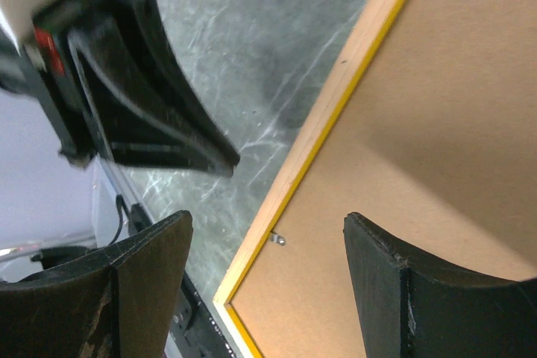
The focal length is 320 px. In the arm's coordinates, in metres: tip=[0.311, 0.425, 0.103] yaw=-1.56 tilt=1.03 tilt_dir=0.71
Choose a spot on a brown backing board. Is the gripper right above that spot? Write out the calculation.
Brown backing board: pixel (453, 156)
Going straight down, the gripper lands at: (364, 194)
Gap right in the image ≈ 0.049 m
Gap up in the image ≈ 0.027 m
Image right, in the arm's axes = (cos(yaw), sin(yaw)) = (cos(-1.56), sin(-1.56)) = (0.011, -1.000)
Image up, in the arm's axes = (-sin(yaw), cos(yaw)) = (1.000, 0.011)
Move = gap right × image right + gap up × image up = 0.049 × (0.011, -1.000) + 0.027 × (1.000, 0.011) = (0.028, -0.049) m
New position = tip + move = (0.311, 0.425) + (0.028, -0.049) = (0.339, 0.376) m
Length of the move = √(0.028² + (-0.049)²) = 0.056 m
Lined up (within 0.02 m)? 0.056 ≥ 0.02, so no
